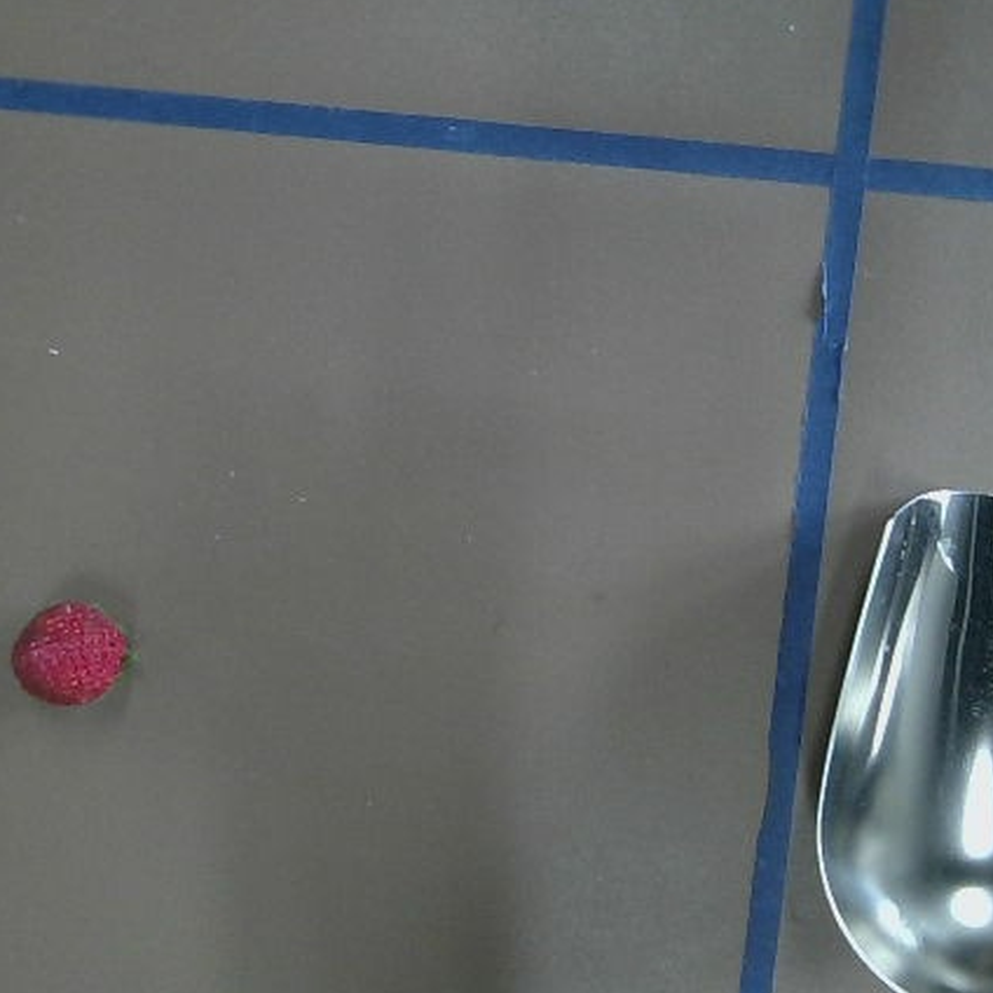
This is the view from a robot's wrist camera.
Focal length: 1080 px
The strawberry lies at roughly 12.5 in from the camera.
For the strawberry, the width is 1.2 in.
